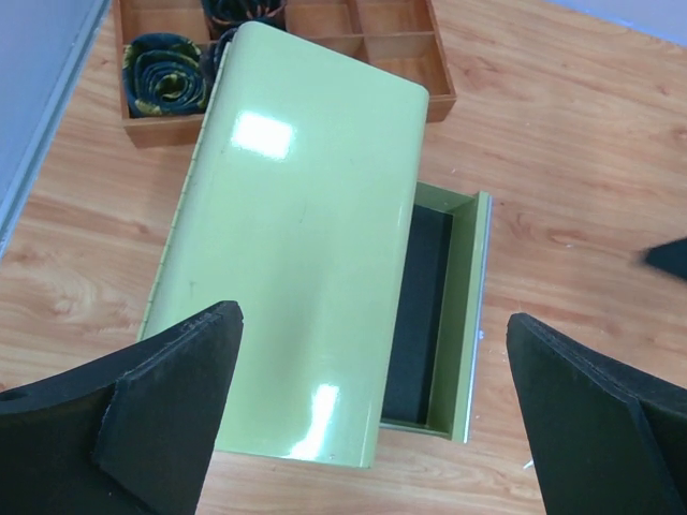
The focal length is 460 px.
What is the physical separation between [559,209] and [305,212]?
0.374 m

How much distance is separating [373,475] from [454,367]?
134 millimetres

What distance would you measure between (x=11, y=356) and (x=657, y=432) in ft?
1.674

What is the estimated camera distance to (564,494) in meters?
0.100

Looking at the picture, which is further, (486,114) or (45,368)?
(486,114)

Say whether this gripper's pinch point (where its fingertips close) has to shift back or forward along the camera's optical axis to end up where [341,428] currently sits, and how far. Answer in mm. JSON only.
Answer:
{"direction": "forward", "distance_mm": 129}

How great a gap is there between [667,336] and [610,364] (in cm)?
53.7

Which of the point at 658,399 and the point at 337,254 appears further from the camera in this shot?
the point at 337,254

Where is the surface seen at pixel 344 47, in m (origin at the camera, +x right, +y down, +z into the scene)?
(0.002, -0.238, 0.529)

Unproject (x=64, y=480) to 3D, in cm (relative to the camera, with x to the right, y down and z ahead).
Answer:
(-4.1, 3.3, 7.0)

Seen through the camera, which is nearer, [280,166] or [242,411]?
[242,411]

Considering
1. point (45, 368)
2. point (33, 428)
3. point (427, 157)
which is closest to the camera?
point (33, 428)

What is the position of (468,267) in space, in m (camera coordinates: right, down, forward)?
(0.122, 0.010, 0.444)

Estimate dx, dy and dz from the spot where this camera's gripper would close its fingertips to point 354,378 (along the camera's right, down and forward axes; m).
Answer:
(-0.002, 0.055, 0.139)

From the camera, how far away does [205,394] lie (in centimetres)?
12.4

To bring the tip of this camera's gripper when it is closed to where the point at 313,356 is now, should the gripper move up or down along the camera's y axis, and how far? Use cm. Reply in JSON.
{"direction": "down", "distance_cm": 4.1}

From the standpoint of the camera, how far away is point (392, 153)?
330 millimetres

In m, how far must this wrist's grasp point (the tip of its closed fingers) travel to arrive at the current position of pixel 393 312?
0.162

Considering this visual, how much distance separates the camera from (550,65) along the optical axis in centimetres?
59.6

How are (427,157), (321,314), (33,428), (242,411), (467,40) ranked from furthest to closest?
1. (467,40)
2. (427,157)
3. (321,314)
4. (242,411)
5. (33,428)

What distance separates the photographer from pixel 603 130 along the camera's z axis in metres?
0.581

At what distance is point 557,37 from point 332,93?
0.451 meters

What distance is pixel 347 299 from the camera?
0.298 meters

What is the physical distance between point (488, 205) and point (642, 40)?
1.356ft

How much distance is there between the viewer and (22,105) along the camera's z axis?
0.499 m

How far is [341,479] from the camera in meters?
0.439

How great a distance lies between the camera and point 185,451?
0.112 meters
